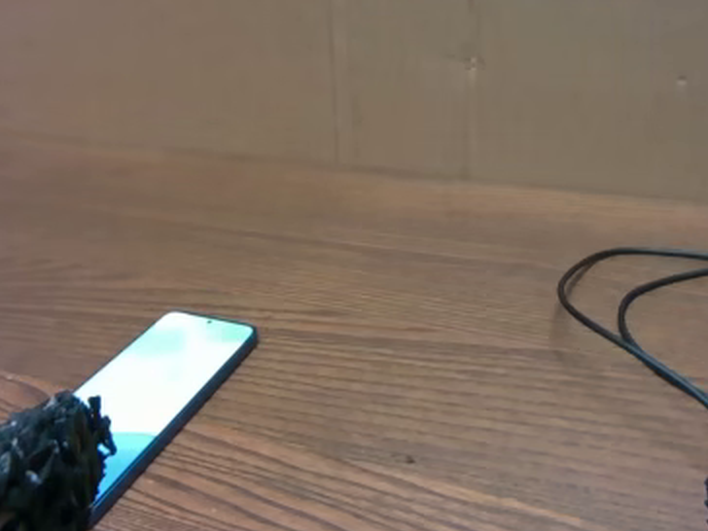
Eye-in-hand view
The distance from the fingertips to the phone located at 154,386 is 32.6 centimeters.
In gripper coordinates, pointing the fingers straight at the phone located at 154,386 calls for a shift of 15.7 centimeters to the left and 18.3 centimeters down.
